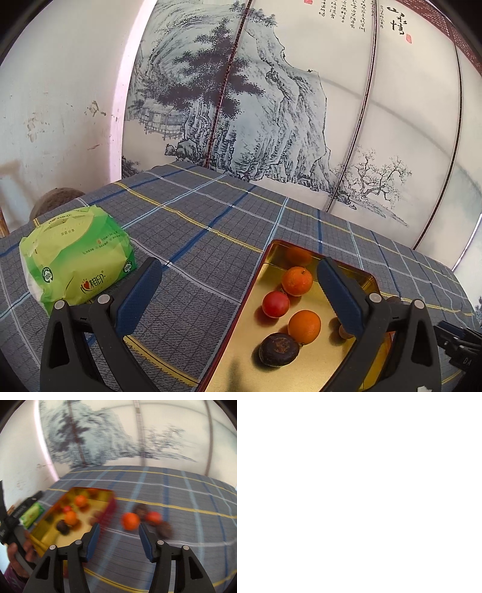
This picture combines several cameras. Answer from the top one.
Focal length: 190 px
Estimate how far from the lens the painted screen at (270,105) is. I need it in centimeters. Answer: About 55.5 centimeters.
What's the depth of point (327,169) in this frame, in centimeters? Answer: About 59.7 centimeters.
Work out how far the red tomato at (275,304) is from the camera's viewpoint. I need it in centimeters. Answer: About 17.4 centimeters.
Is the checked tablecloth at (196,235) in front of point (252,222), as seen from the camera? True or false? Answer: True.
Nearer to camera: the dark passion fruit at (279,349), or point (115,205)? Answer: The dark passion fruit at (279,349).
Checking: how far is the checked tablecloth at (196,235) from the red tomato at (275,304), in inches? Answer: About 6.6 inches.
